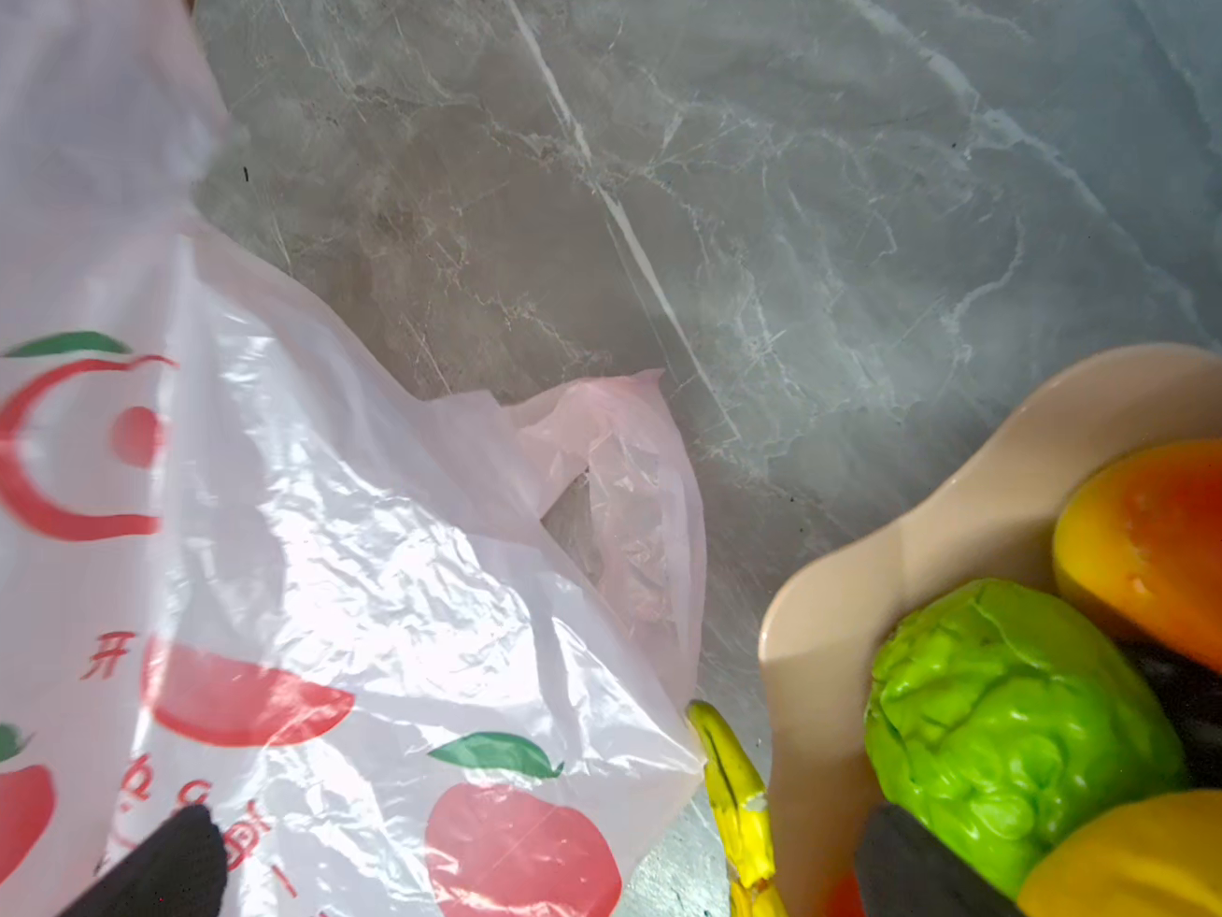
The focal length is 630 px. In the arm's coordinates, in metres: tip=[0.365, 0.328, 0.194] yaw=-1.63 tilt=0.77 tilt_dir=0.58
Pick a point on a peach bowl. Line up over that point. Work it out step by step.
Peach bowl: pixel (1144, 395)
Spot straight below the gripper: (706, 714)
Error right in the image ~ 0.103 m
Error up in the image ~ 0.075 m
Image right, in the arm's axes = (cos(yaw), sin(yaw)) = (cos(-1.63), sin(-1.63)) = (-0.059, -0.998)
Image up, in the arm's axes = (-sin(yaw), cos(yaw)) = (0.998, -0.059)
Move = error right * image right + error up * image up = 0.103 * (-0.059, -0.998) + 0.075 * (0.998, -0.059) = (0.069, -0.107) m
New position = tip + move = (0.365, 0.328) + (0.069, -0.107) = (0.434, 0.221) m
Distance to move = sqrt(0.069**2 + (-0.107)**2) = 0.127 m
Already lined up (within 0.02 m)? 0.127 >= 0.02, so no
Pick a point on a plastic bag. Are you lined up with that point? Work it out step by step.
Plastic bag: pixel (322, 598)
Spot straight below the gripper: (706, 714)
Error right in the image ~ -0.087 m
Error up in the image ~ 0.030 m
Image right, in the arm's axes = (cos(yaw), sin(yaw)) = (cos(-1.63), sin(-1.63)) = (-0.059, -0.998)
Image up, in the arm's axes = (-sin(yaw), cos(yaw)) = (0.998, -0.059)
Move = error right * image right + error up * image up = -0.087 * (-0.059, -0.998) + 0.030 * (0.998, -0.059) = (0.035, 0.085) m
New position = tip + move = (0.365, 0.328) + (0.035, 0.085) = (0.400, 0.413) m
Distance to move = sqrt(0.035**2 + 0.085**2) = 0.092 m
Lined up (within 0.02 m)? 0.092 >= 0.02, so no
